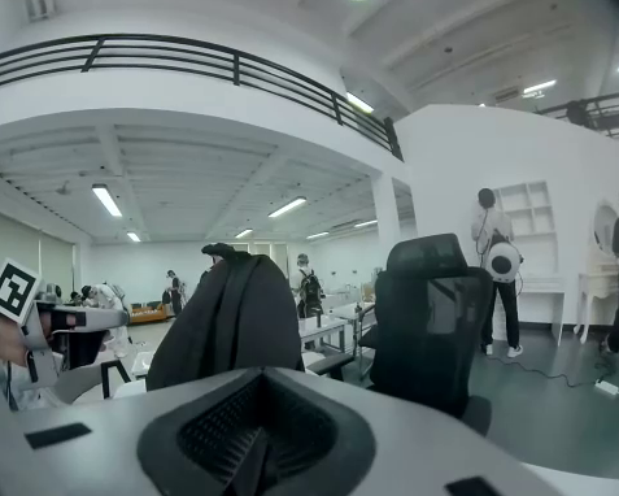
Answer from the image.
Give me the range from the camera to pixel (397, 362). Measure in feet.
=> About 2.6 ft.
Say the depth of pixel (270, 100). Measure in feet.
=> About 5.5 ft.
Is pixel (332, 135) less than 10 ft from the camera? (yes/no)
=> Yes.
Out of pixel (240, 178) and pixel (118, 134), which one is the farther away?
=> Pixel (240, 178).
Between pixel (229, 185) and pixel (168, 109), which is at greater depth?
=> Pixel (229, 185).
